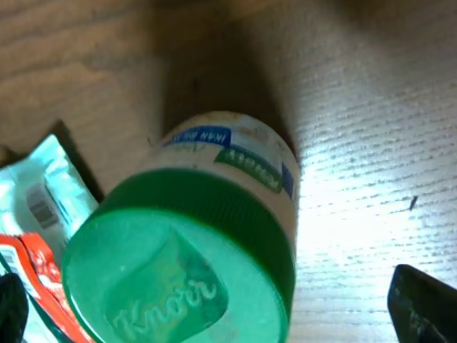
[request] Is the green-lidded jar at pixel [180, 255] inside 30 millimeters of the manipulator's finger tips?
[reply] yes
